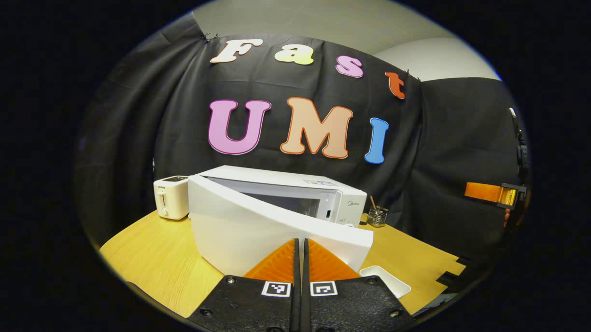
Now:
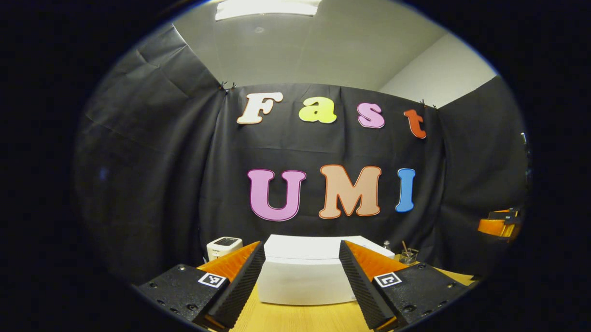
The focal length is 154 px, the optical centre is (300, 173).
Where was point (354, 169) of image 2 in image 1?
[324, 107]
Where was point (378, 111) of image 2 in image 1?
[358, 65]
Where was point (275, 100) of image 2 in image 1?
[254, 44]
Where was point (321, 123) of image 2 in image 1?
[296, 64]
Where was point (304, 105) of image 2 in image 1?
[282, 49]
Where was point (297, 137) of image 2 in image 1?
[268, 72]
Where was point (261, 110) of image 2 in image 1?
[237, 52]
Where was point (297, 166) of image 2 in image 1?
[263, 97]
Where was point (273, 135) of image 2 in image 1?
[243, 70]
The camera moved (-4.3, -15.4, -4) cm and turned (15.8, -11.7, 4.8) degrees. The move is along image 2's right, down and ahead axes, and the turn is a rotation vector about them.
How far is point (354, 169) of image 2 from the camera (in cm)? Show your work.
Same point in image 1: (324, 107)
Lens distortion: too large to triangulate
Depth: about 76.5 cm
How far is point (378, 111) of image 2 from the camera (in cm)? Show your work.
Same point in image 1: (358, 65)
Lens distortion: too large to triangulate
Depth: about 85.0 cm
